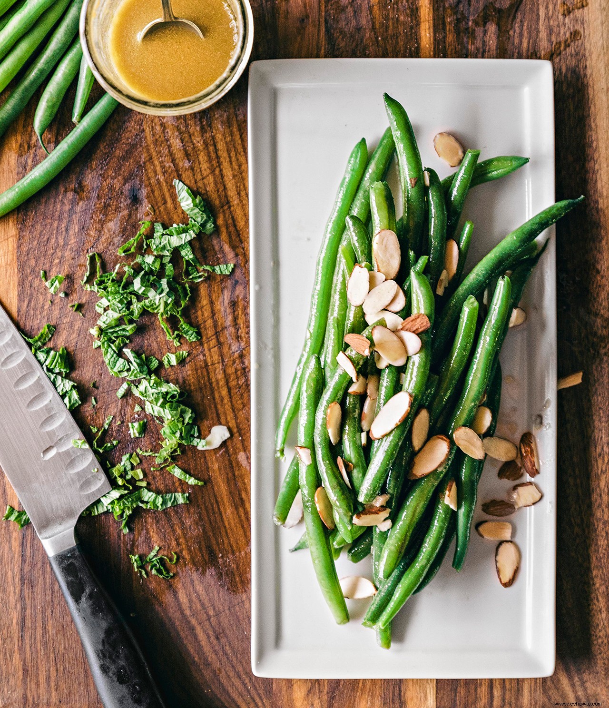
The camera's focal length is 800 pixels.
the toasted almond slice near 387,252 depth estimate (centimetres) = 32.9
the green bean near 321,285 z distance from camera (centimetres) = 34.5
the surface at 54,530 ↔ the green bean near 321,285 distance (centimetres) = 16.4
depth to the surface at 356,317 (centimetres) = 33.4
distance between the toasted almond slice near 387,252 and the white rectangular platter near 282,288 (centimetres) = 5.5
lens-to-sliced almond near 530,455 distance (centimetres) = 35.2
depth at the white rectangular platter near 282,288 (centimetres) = 35.9
